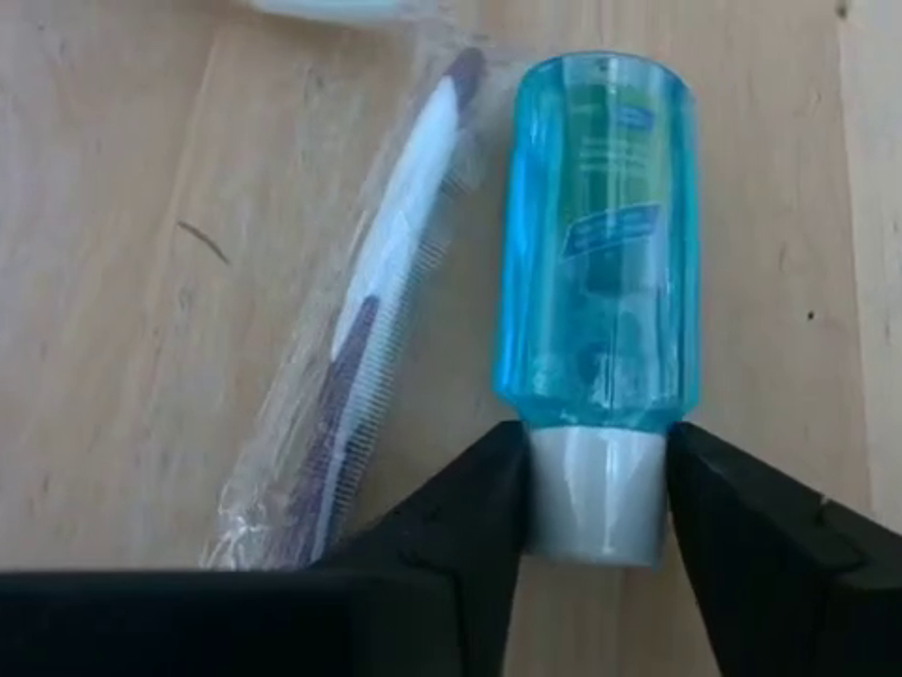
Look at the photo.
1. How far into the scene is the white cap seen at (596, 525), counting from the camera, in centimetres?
8.8
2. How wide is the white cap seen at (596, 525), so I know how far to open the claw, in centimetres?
2.0
